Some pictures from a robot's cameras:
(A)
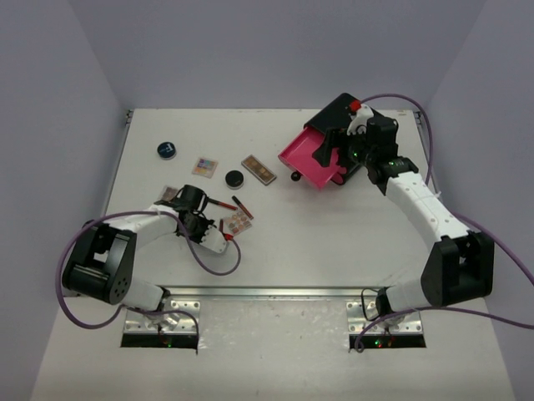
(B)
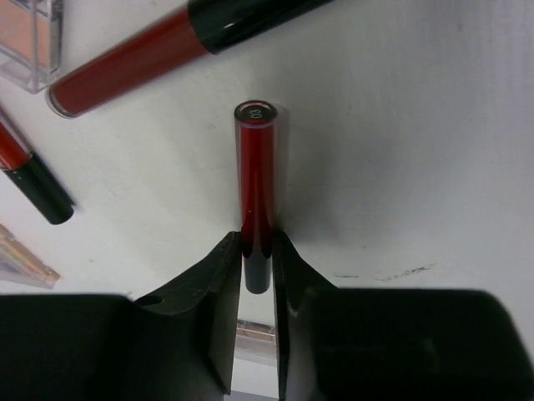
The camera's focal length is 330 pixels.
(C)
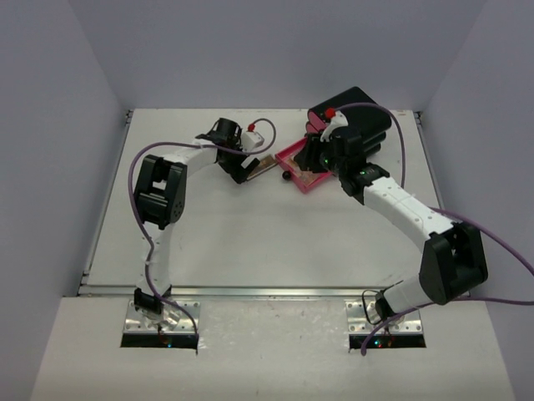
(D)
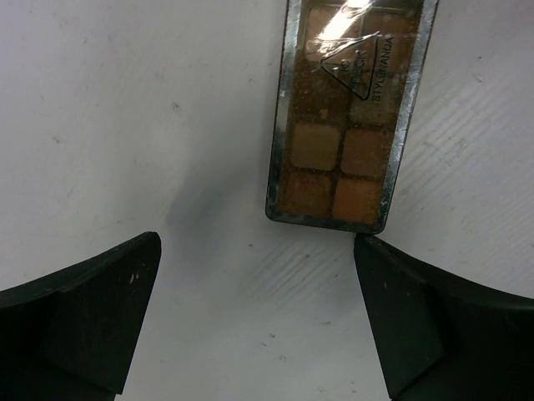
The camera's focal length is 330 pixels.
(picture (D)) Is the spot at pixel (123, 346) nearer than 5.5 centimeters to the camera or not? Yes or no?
no
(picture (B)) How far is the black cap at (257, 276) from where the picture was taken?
Its depth is about 15.7 centimeters.
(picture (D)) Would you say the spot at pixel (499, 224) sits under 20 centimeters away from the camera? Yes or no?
yes
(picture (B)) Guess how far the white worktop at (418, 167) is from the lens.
Somewhere near 10.4 centimeters.
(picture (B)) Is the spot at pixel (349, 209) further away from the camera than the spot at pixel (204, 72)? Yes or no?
yes
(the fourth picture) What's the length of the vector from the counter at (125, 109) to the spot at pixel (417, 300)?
Somewhere around 13.7 centimeters.
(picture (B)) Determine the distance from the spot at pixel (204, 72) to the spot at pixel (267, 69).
approx 2.0 centimeters
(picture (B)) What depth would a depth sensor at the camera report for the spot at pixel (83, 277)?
Depth: 25.3 centimeters.
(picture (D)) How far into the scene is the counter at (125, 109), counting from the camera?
It's roughly 14.4 centimeters from the lens.
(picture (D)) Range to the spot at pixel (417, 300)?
It's roughly 8.9 centimeters from the lens.
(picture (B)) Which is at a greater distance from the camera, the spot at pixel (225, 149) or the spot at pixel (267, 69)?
The spot at pixel (225, 149).
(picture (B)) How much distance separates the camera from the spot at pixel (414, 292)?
Roughly 3.5 centimeters from the viewpoint.
